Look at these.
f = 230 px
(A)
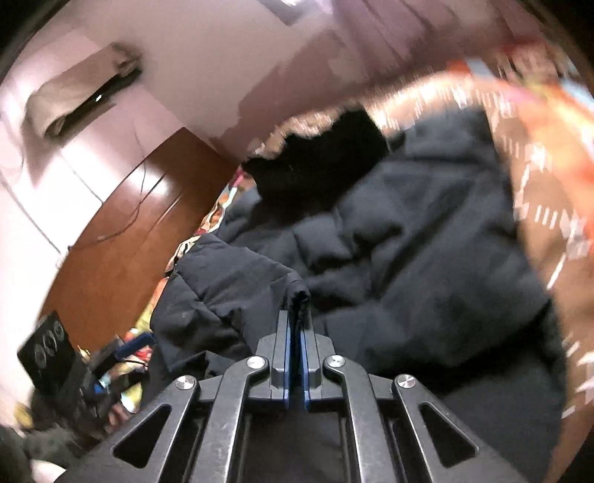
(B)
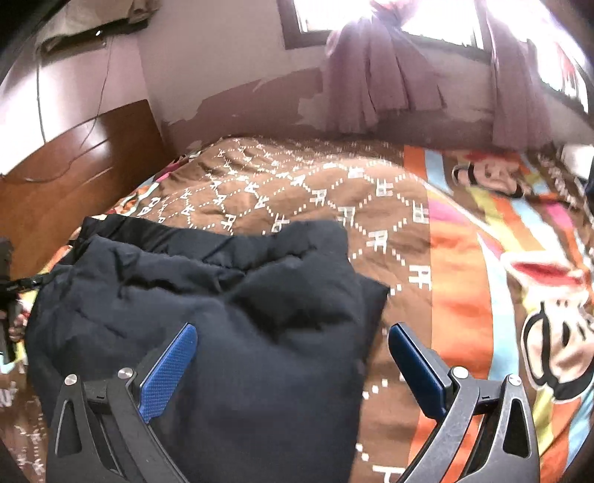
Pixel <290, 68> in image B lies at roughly 28.5 in from the camera.
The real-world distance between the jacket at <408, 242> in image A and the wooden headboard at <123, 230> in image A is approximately 42.6 in.
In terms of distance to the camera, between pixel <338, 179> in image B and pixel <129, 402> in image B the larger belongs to pixel <338, 179> in image B.
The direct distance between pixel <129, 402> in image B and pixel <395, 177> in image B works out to 14.9 in.
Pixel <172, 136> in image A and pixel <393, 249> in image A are 53.1 in apart.
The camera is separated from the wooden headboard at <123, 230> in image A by 32.0 in.
